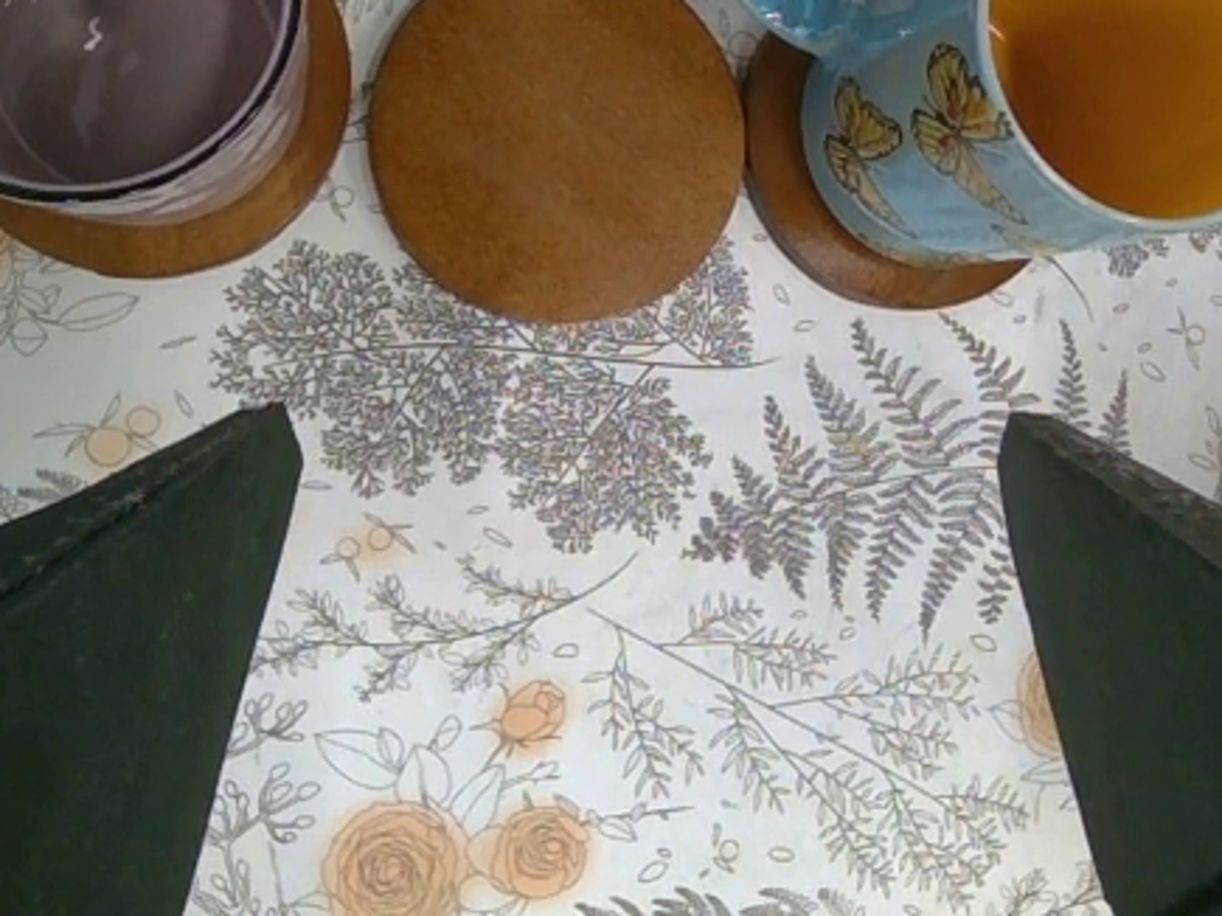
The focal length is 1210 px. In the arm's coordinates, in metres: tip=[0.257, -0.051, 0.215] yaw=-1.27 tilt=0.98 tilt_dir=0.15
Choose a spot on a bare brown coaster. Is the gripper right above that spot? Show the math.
Bare brown coaster: pixel (554, 130)
Where the gripper would land: (486, 414)
Gap right in the image: about 0.017 m
Gap up in the image: about 0.081 m
Image right, in the arm's axes = (cos(yaw), sin(yaw)) = (cos(-1.27), sin(-1.27)) = (0.296, -0.955)
Image up, in the arm's axes = (-sin(yaw), cos(yaw)) = (0.955, 0.296)
Move = gap right * image right + gap up * image up = 0.017 * (0.296, -0.955) + 0.081 * (0.955, 0.296) = (0.082, 0.008) m
New position = tip + move = (0.257, -0.051) + (0.082, 0.008) = (0.339, -0.043) m
Length of the move = sqrt(0.082^2 + 0.008^2) = 0.082 m
Lined up (within 0.02 m)? 0.082 >= 0.02, so no
